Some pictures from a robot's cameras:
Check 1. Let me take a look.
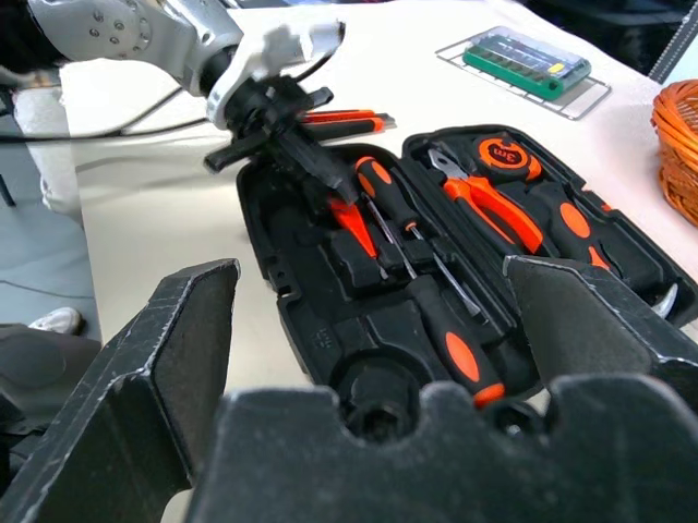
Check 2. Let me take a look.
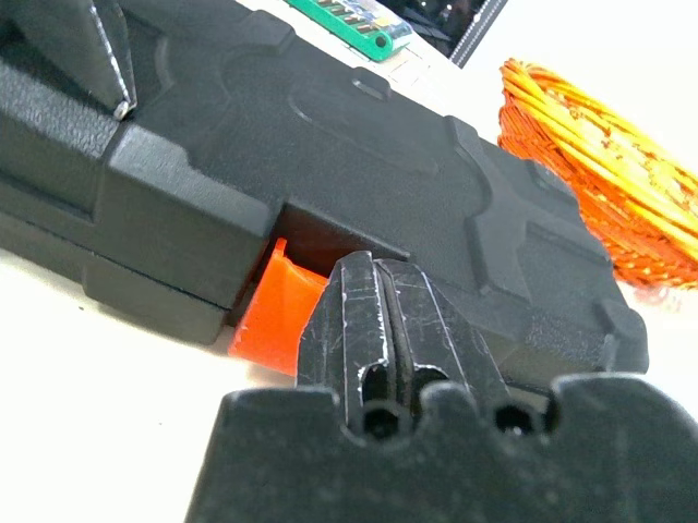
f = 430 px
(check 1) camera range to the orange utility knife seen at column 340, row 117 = 16.8 inches
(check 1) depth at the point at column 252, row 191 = 13.1 inches
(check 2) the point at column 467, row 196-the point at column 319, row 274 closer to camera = The point at column 319, row 274
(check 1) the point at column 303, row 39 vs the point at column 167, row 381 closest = The point at column 167, row 381
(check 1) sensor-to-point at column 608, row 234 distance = 13.3 inches
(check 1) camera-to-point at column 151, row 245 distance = 12.1 inches
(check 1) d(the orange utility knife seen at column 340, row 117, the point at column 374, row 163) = 3.9 inches
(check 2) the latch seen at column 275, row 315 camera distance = 4.2 inches
